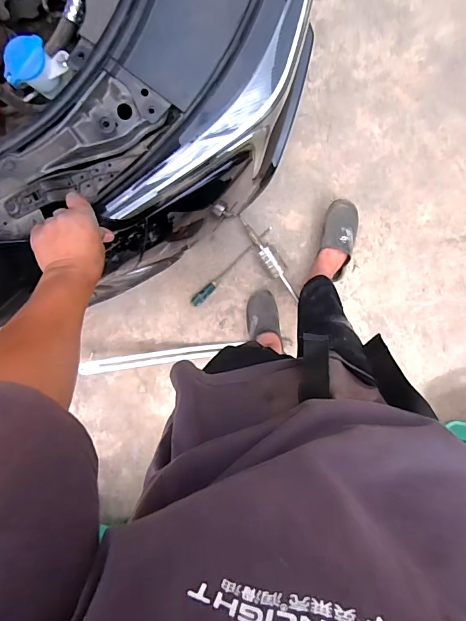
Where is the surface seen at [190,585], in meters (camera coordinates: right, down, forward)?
(-0.018, 0.114, 0.168)

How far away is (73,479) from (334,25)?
1511 mm

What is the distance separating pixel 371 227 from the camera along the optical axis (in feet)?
4.454

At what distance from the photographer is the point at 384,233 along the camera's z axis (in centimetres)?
136.0

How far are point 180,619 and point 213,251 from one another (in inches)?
50.45

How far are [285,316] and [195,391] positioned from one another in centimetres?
96.0

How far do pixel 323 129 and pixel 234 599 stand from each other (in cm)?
137.7

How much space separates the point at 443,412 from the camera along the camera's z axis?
1.446 m

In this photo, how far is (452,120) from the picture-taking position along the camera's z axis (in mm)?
1306

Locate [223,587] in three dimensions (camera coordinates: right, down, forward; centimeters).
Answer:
(-0.4, 11.8, 17.2)

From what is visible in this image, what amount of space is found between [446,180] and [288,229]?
53.9 cm

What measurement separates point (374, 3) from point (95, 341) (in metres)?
1.437

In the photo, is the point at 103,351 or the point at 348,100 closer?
the point at 348,100

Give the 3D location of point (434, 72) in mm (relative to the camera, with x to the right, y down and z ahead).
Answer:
(638, -757, 1287)

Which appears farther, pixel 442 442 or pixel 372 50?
pixel 372 50

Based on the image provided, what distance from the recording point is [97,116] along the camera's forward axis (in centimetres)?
58.1

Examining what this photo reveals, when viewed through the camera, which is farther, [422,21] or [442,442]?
[422,21]

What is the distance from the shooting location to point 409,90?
4.237 feet

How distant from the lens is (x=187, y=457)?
0.329m

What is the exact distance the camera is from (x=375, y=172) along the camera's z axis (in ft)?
4.364

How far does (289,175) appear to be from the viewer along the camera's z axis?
133.5 centimetres
